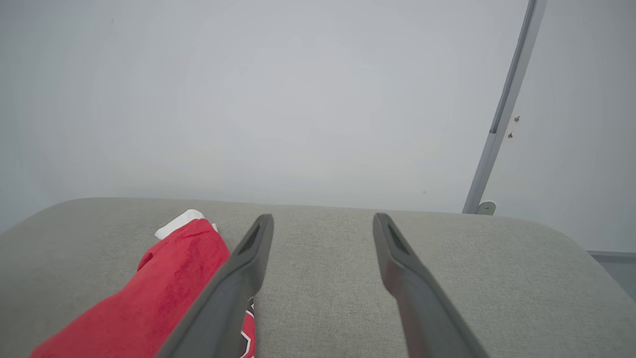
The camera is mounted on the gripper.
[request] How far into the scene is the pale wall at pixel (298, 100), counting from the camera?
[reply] Estimated at 52.6cm.
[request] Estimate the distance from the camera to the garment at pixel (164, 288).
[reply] That's 24.4cm.
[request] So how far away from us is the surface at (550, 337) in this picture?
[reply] Looks like 25.1cm.
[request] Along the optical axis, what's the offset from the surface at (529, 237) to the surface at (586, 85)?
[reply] by 10.9cm
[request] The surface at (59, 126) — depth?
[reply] Around 60.0cm.
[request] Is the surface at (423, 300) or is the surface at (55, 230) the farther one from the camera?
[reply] The surface at (55, 230), by depth.
